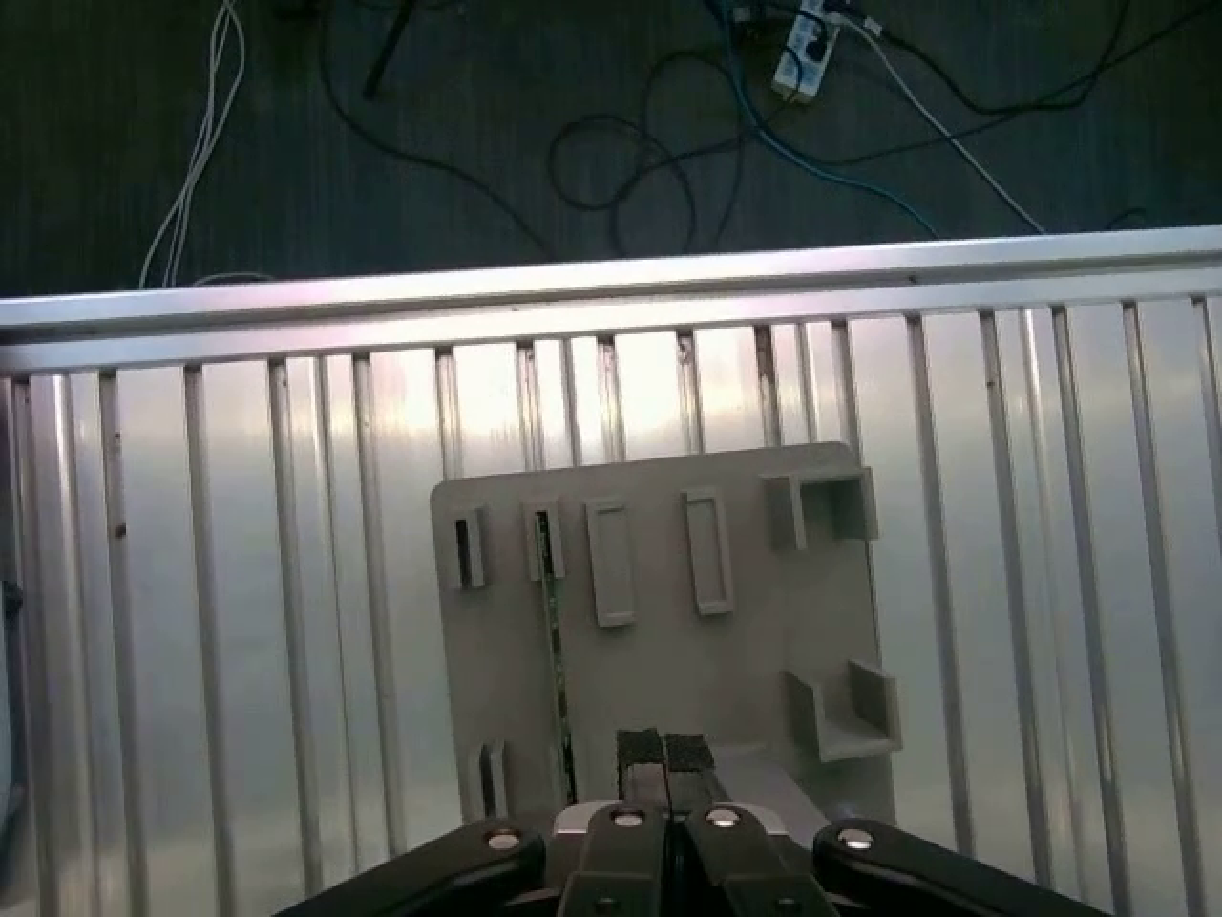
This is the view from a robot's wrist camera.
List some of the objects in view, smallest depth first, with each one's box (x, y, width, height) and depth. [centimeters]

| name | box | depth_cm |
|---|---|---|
| gray plastic board | [432, 443, 467, 377] | 35.6 |
| white cable | [139, 0, 107, 288] | 117.3 |
| black cable | [546, 115, 151, 141] | 122.3 |
| white power strip | [771, 0, 69, 103] | 124.2 |

